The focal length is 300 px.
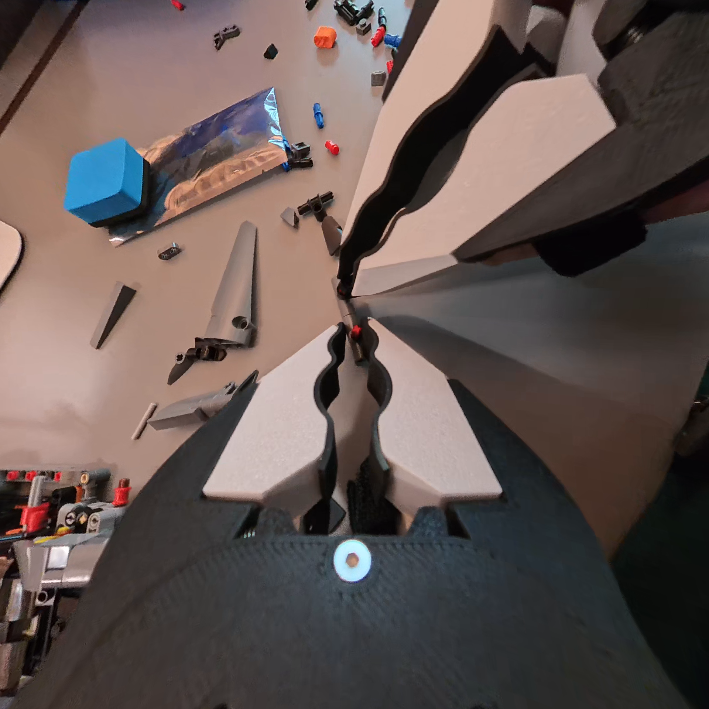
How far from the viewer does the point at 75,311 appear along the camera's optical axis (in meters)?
0.22

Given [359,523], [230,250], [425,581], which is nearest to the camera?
[425,581]

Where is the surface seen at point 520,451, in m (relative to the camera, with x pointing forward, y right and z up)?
(0.072, 0.040, -0.023)

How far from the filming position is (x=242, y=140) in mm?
204

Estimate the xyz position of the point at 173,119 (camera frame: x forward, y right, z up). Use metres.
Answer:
(0.241, -0.146, 0.190)

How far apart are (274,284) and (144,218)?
0.13 metres

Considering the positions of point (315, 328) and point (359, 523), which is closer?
point (359, 523)

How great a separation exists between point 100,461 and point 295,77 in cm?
29.4

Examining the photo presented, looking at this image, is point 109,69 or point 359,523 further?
point 109,69

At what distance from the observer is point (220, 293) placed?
0.18 m

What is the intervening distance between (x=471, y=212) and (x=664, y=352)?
11.6 cm

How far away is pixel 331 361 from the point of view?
4.07 inches

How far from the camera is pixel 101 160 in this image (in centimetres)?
21.0

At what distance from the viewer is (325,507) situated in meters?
0.14

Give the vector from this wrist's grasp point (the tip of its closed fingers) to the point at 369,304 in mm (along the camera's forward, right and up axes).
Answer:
(13, 8, 12)

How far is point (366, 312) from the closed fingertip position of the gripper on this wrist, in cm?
1.6

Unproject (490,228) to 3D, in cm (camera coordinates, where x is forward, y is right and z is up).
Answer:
(7.7, 3.5, 3.3)

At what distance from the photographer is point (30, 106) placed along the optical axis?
0.30 metres

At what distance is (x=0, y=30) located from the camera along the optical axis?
325 mm

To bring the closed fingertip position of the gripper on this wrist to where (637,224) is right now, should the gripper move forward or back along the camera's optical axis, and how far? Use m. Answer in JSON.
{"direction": "back", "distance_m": 0.074}

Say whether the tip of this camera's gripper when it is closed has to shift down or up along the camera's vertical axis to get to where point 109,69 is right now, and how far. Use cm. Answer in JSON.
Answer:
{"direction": "up", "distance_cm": 25.2}

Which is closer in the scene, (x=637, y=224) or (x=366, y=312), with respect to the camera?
(x=637, y=224)

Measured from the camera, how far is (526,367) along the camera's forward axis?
0.453ft

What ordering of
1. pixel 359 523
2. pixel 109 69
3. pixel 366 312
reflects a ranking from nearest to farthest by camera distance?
pixel 359 523 < pixel 366 312 < pixel 109 69

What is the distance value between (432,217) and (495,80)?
36 millimetres

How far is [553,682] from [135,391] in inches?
8.88

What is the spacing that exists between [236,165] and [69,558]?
0.23m
